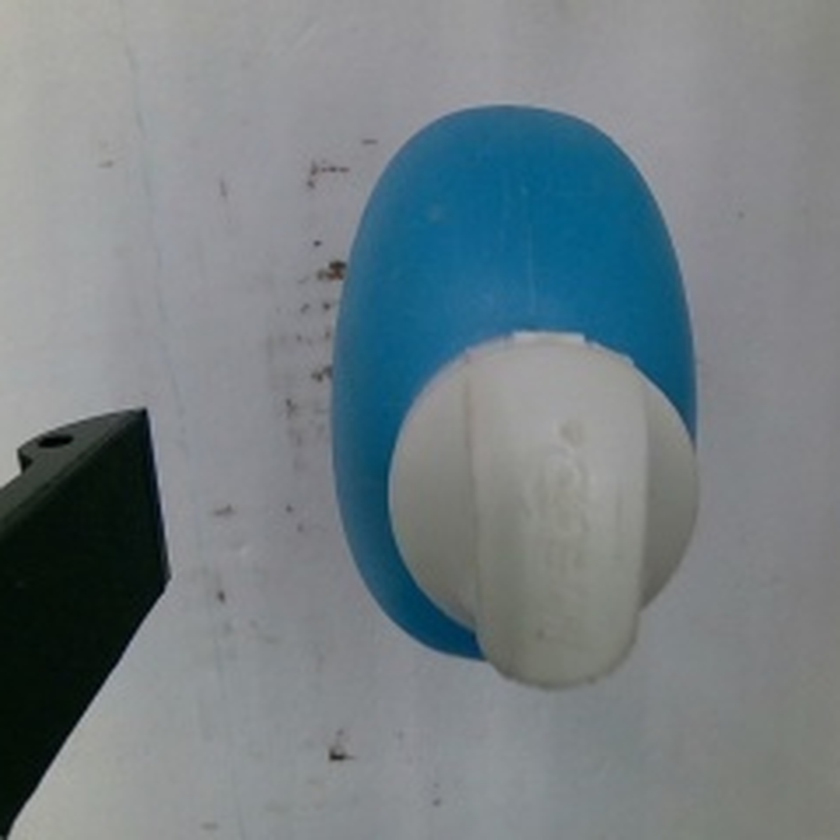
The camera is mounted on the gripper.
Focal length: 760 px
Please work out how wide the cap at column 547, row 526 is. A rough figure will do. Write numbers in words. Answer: thirty-three millimetres
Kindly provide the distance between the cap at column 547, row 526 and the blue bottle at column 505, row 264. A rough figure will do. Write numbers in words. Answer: thirty-eight millimetres
